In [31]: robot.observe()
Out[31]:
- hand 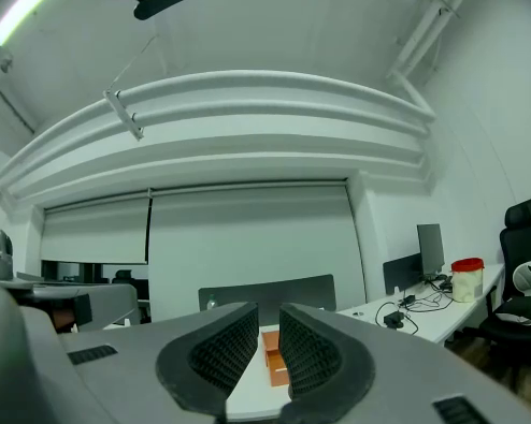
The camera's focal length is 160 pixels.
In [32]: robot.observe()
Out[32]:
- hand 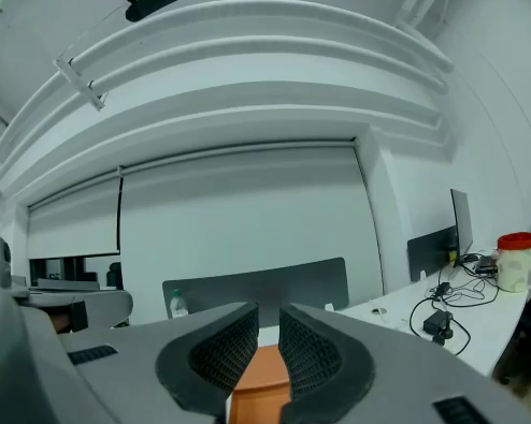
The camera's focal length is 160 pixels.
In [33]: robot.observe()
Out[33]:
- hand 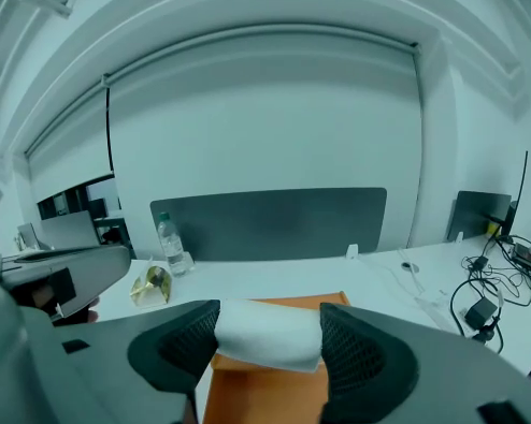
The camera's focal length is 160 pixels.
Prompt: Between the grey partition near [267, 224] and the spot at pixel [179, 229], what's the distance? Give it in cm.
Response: Approx. 32 cm.

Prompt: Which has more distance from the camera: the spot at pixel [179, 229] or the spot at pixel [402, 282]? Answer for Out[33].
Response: The spot at pixel [179, 229].

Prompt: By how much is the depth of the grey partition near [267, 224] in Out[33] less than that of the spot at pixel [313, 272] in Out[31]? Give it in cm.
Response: 69 cm.

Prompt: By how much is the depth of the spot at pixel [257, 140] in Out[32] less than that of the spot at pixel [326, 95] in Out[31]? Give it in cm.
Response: 40 cm.

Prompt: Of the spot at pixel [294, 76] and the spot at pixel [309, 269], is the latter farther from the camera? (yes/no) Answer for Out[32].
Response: No.

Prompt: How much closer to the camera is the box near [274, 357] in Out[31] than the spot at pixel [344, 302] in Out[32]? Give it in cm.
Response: 18 cm.

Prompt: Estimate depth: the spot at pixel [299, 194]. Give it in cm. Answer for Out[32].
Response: Approx. 105 cm.

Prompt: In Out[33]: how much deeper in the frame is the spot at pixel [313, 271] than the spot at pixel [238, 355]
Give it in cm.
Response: Approx. 43 cm.

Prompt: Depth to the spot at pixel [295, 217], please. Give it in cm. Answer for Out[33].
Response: Approx. 52 cm.

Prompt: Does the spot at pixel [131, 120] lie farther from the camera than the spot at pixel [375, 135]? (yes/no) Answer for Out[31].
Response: No.

